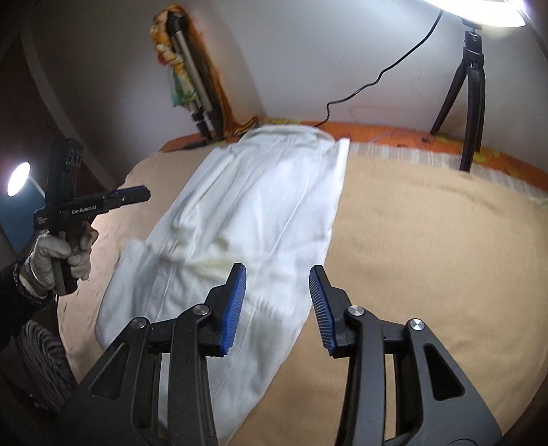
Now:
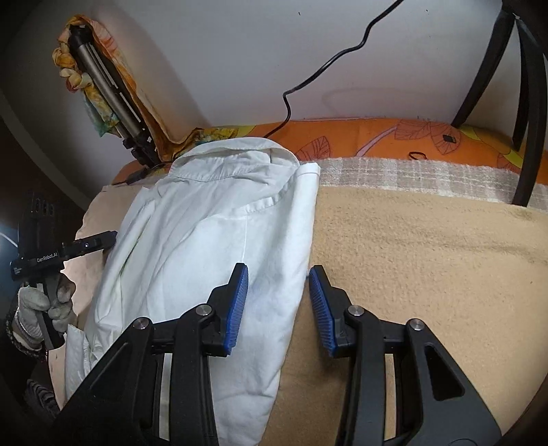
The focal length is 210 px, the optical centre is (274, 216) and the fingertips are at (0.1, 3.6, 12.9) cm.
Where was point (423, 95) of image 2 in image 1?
[411, 114]
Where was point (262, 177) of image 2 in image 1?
[315, 146]
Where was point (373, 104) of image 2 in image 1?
[380, 117]
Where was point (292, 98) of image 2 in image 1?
[331, 107]
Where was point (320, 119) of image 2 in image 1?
[346, 123]
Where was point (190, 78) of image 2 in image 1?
[261, 80]
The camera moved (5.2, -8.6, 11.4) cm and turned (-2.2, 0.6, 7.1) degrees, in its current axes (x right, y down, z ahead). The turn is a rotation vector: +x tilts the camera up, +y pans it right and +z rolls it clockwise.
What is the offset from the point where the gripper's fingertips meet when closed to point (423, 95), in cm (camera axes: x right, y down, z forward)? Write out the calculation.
Same point in image 1: (411, 114)
Lens distortion: too large to triangulate
Depth ~ 14.6 cm
Right of the camera ~ 15.2 cm
Down from the camera ~ -12.3 cm
Offset = (right, down, depth) - fingertips = (15.2, -12.3, 14.6) - (0.1, 3.6, 12.9) = (15.1, -15.9, 1.7) cm
Would the fingertips close on that exact spot? no
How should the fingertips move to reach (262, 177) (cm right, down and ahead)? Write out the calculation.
Same point in image 1: (315, 146)
Lens distortion: too large to triangulate
Depth ~ 16.9 cm
Right of the camera = (x - centre x) * depth / focal length = (262 - 274) * 16.9 / 210 = -1.0 cm
Down from the camera = (y - centre y) * depth / focal length = (177 - 216) * 16.9 / 210 = -3.1 cm
Offset = (right, down, depth) - fingertips = (-1.0, -3.1, 16.9) - (0.1, 3.6, 12.9) = (-1.1, -6.7, 4.0) cm
Would the fingertips close on that exact spot? no
